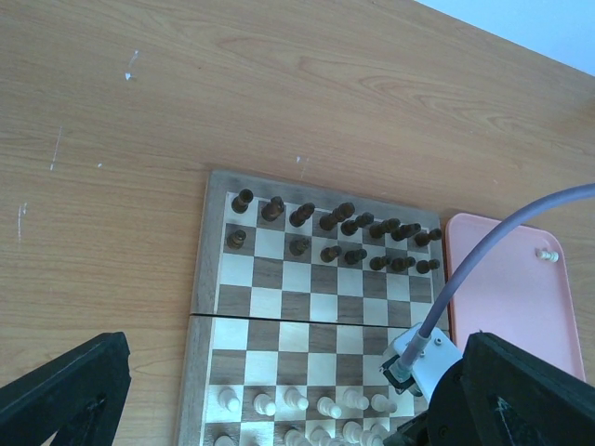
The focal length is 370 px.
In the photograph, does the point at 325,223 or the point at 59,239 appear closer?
the point at 59,239

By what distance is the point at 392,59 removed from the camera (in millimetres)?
542

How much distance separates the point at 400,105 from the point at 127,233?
401 mm

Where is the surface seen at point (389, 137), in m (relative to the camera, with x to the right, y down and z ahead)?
(0.130, -0.119, 0.497)

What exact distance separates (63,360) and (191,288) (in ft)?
0.934

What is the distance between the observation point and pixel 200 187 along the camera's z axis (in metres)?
0.382

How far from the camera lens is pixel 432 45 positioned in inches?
23.03

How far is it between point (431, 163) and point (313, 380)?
0.339m

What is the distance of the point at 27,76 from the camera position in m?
0.349

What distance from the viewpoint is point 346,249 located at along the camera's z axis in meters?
0.398

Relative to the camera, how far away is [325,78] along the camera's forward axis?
1.591ft

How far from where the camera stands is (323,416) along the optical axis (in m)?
0.340

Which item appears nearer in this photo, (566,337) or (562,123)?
(566,337)

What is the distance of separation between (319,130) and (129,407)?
357 millimetres

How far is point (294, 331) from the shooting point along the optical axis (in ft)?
1.155

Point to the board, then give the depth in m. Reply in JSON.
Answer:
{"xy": [199, 279], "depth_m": 0.335}

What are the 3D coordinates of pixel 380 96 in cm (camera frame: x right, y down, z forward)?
(12.3, -18.2, 51.3)

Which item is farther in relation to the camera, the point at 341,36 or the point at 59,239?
the point at 341,36
